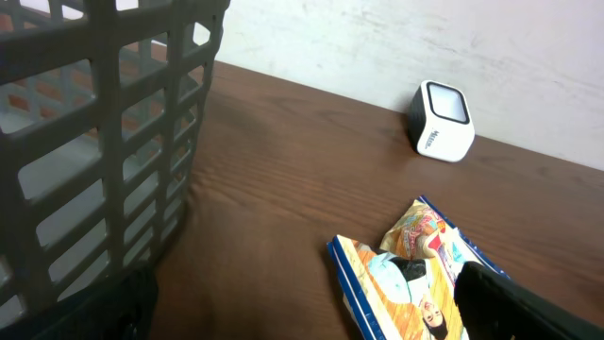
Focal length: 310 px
| offset from gripper axis to the large grey basket at x=106, y=147 | left 7.7 cm / up 2.8 cm |
| TCP advance needed to reach the large grey basket at x=106, y=147 | 4.0 cm |
